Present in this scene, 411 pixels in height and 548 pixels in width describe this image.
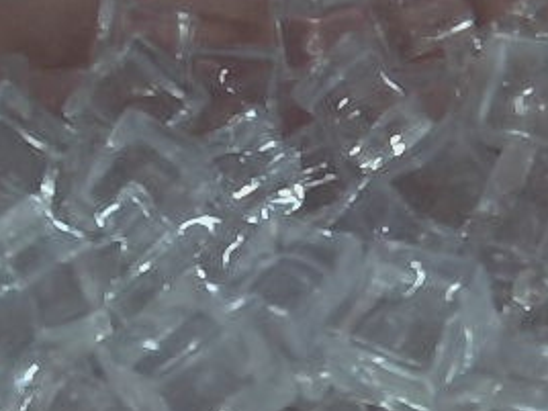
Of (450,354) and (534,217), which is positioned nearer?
(450,354)

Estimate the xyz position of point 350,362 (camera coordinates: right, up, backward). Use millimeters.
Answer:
(13, -27, -165)

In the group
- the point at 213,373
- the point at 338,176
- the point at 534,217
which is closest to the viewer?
the point at 213,373

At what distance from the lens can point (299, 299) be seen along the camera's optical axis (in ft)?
0.559

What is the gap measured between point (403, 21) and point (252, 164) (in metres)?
0.058

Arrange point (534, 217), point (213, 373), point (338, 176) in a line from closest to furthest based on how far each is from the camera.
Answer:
point (213, 373) < point (534, 217) < point (338, 176)

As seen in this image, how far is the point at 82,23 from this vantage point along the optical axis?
0.773 feet

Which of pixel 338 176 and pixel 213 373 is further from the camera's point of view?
pixel 338 176

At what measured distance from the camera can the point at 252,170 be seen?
8.15 inches

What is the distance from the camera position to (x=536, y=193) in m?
0.199

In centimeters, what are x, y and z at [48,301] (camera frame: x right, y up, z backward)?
(-3.9, -1.7, -16.2)

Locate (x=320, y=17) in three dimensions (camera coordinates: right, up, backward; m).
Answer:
(0.011, 0.047, -0.241)

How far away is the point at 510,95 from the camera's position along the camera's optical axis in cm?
21.1

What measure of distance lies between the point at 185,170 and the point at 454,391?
0.240ft

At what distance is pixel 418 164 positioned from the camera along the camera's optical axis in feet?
0.702

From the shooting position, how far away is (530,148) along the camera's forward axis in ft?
0.672

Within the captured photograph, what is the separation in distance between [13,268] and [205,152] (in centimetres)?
5.9

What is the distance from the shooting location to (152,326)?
0.161m

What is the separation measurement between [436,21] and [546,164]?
0.051 meters

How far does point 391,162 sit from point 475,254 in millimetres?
32

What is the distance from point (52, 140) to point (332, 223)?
61 mm

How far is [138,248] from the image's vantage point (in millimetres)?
175

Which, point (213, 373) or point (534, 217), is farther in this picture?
point (534, 217)
